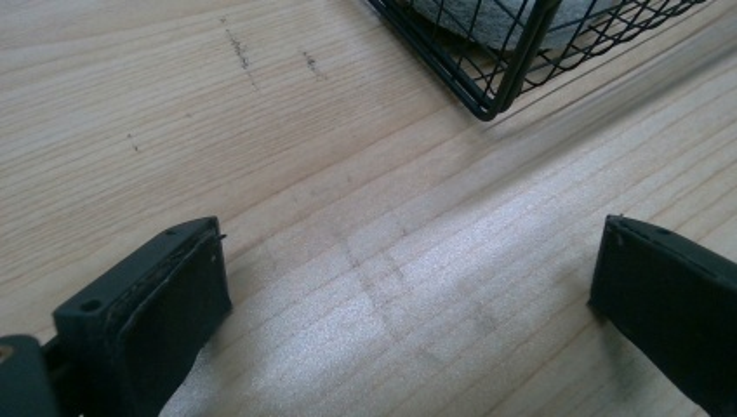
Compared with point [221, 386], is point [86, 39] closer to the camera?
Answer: No.
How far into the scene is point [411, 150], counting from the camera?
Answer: Approximately 115 mm.
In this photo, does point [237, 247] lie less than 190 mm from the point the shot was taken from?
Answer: Yes.
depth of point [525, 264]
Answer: 99 mm from the camera.
